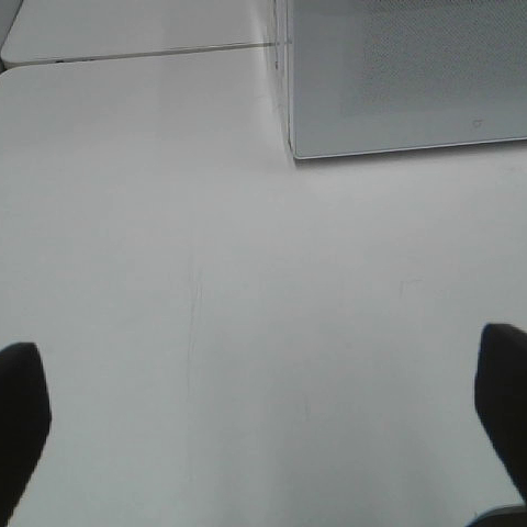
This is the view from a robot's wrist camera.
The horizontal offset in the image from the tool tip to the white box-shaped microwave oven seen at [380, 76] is 10.5 centimeters right.
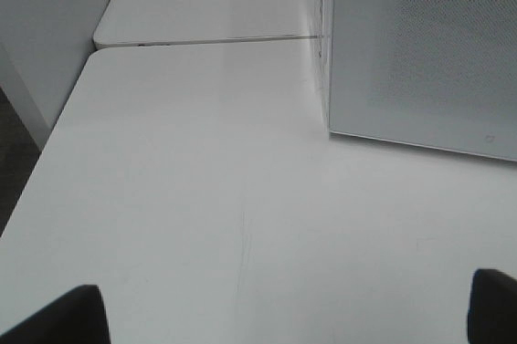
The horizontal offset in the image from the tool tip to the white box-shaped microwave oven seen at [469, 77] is 17.2 centimeters right.
